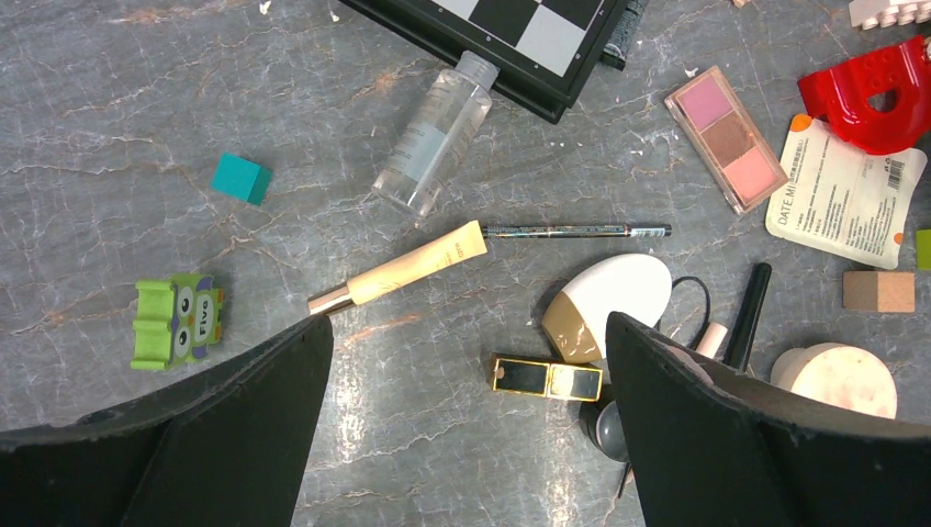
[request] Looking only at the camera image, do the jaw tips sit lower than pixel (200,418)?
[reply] no
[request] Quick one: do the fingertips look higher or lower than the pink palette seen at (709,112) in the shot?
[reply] lower
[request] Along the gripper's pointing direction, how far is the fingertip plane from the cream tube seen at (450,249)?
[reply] 13.3 centimeters
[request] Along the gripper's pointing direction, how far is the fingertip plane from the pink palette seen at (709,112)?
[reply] 23.2 centimeters
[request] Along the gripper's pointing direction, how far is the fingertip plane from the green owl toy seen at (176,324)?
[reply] 6.1 centimeters
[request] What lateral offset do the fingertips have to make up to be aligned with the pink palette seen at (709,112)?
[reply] right: 18.1 centimeters
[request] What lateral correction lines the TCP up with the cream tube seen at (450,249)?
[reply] left: 1.2 centimeters
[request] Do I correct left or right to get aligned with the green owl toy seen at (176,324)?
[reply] left
